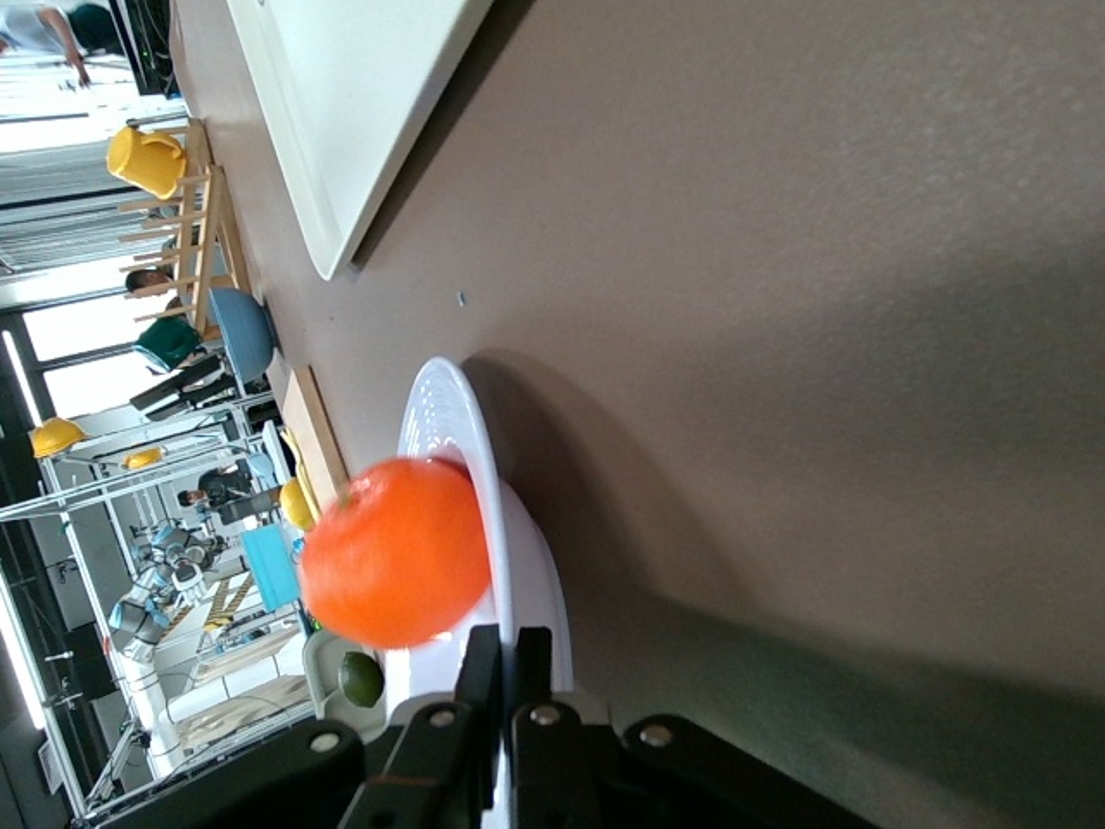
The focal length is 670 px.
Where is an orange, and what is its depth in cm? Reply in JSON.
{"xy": [392, 565], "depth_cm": 18.8}
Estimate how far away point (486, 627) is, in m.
0.157
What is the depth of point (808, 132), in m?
0.099
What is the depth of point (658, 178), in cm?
13.2
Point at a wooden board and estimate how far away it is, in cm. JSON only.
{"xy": [304, 413], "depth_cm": 69.1}
